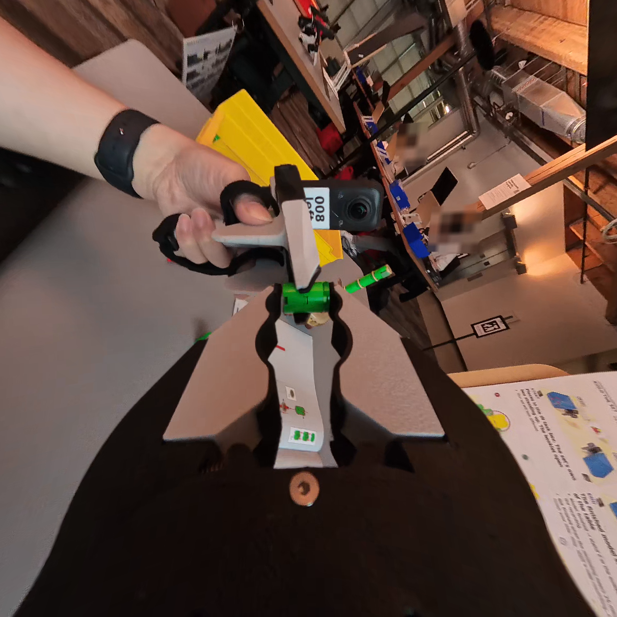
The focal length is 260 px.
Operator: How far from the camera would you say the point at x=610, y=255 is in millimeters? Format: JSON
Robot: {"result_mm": 4267}
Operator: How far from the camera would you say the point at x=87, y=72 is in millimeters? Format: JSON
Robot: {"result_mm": 335}
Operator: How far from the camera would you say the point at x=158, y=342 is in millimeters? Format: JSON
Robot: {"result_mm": 270}
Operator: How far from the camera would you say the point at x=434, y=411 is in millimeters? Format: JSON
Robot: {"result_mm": 69}
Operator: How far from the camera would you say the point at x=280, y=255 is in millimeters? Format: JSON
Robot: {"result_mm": 201}
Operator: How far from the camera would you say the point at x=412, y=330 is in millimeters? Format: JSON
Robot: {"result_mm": 4114}
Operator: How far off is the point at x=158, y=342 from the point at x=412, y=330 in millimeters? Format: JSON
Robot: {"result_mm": 4262}
